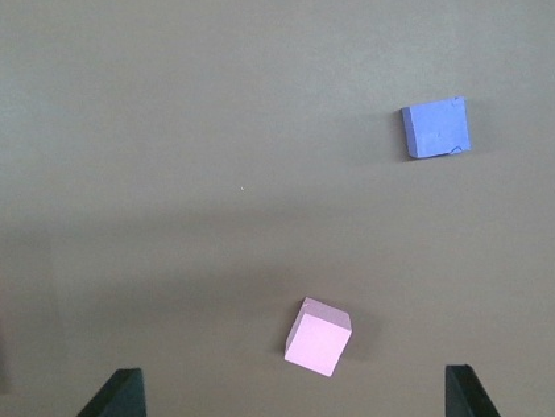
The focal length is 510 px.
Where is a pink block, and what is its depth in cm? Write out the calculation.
Location: (319, 335)
Edges: (307, 367), (330, 308)
Size in the image = sqrt((330 - 307)^2 + (367 - 308)^2) = 63 px
Physical size: about 7.3 cm
Depth = focal length * physical size / size in the image = 510 * 7.3 / 63 = 59.1 cm
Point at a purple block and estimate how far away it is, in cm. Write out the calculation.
Location: (437, 126)
Edges: (406, 133), (466, 123)
Size in the image = sqrt((466 - 406)^2 + (133 - 123)^2) = 61 px
Physical size: about 6.6 cm
Depth = focal length * physical size / size in the image = 510 * 6.6 / 61 = 55.2 cm
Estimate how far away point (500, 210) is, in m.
0.634
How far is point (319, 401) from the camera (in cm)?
65.7
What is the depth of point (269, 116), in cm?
61.6
